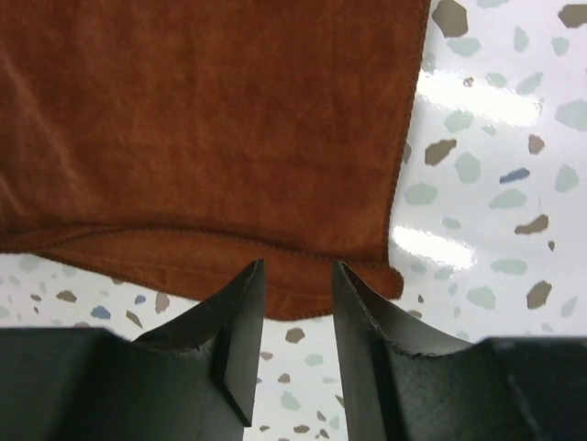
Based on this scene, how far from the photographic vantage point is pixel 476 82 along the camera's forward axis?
0.199m

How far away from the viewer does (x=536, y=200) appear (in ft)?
0.697

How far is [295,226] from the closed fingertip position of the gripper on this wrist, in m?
0.089

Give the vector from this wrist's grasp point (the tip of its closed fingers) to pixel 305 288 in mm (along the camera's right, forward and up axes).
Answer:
(5, 86, -23)

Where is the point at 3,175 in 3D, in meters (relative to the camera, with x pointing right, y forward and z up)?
(-0.220, 0.264, 0.037)

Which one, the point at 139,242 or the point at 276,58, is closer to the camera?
the point at 276,58

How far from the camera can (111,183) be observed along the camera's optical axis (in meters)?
0.250

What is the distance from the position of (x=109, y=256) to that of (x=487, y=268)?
0.851 ft

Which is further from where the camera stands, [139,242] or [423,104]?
[139,242]

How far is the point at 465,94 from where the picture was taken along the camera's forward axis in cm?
20.2

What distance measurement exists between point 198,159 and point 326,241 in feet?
0.325

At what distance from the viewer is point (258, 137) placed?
0.735 feet

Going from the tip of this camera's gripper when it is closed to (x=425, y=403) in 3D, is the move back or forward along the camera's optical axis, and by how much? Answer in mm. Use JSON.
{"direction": "back", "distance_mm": 102}

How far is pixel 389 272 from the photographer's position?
0.736ft

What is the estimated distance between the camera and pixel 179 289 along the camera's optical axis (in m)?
0.270

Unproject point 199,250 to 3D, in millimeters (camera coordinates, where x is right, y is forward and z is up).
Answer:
(-69, 246, -17)

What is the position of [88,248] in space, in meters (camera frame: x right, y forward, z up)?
(-0.154, 0.259, -0.016)

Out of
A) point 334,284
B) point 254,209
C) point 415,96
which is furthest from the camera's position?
point 254,209

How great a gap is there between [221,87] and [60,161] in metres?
0.131

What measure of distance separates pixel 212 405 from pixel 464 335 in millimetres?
229

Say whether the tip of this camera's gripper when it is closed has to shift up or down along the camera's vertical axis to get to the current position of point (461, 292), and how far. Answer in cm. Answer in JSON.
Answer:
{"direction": "down", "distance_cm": 2.6}

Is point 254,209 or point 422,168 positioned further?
point 254,209

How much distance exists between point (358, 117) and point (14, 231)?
0.272 metres

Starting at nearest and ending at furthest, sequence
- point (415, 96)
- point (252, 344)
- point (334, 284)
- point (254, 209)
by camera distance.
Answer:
1. point (252, 344)
2. point (334, 284)
3. point (415, 96)
4. point (254, 209)

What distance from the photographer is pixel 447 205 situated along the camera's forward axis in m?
0.222

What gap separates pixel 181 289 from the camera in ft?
0.884

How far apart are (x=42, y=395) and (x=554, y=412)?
43 mm
